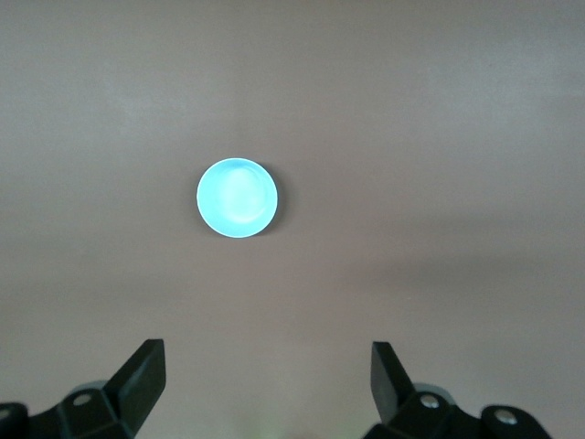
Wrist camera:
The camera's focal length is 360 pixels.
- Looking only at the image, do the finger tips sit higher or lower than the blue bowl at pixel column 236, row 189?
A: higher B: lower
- B
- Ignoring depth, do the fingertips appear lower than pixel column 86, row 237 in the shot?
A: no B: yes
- B
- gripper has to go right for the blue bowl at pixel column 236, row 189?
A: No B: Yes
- A
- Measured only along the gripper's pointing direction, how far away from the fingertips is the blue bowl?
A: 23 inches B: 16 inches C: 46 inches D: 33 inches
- B
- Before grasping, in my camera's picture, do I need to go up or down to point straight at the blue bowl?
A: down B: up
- B
